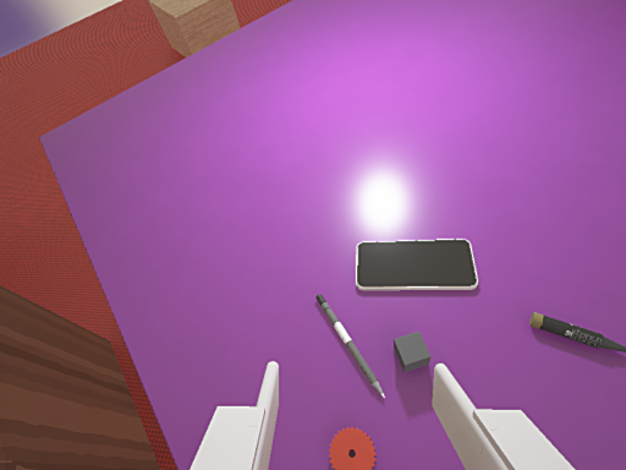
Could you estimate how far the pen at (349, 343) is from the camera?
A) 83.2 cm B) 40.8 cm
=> B
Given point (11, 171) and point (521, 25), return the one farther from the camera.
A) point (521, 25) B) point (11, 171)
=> B
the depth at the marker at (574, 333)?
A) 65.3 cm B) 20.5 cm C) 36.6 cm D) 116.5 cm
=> C
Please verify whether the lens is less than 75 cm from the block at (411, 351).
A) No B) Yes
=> B
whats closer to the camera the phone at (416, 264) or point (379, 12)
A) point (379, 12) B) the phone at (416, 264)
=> B
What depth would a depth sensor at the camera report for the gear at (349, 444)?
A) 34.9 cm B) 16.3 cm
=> A
